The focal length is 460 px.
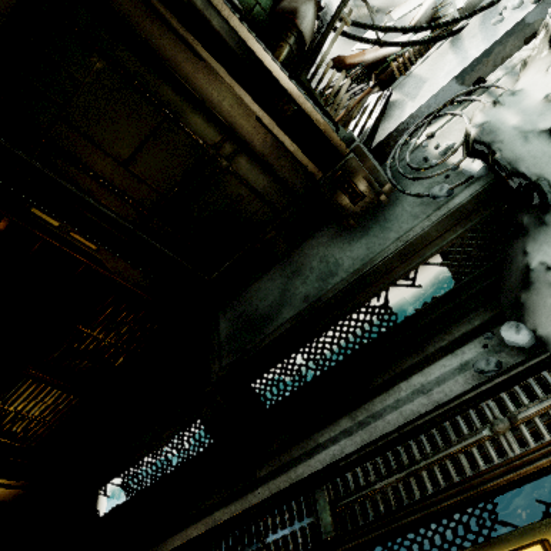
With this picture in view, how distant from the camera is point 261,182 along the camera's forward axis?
3.70 m

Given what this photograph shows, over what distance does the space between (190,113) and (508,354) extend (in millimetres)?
2590

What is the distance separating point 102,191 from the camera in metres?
3.58

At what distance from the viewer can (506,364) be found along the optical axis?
102 inches

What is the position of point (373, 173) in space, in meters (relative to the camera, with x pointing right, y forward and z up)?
(0.71, 3.38, 0.70)

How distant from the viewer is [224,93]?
324cm

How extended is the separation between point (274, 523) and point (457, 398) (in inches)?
61.7

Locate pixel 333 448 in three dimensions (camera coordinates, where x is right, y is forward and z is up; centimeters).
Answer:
(41, 308, -123)

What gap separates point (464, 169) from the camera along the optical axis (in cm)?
295

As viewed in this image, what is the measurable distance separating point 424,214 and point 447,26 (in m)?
1.79

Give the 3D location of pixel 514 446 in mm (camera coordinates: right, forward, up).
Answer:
(1257, 2290, -903)

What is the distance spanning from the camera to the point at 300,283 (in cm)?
363

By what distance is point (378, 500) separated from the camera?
2621mm

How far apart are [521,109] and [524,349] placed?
140cm

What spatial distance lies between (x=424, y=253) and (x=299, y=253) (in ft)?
3.77

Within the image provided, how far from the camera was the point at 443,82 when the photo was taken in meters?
3.74

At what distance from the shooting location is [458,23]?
13.2 feet
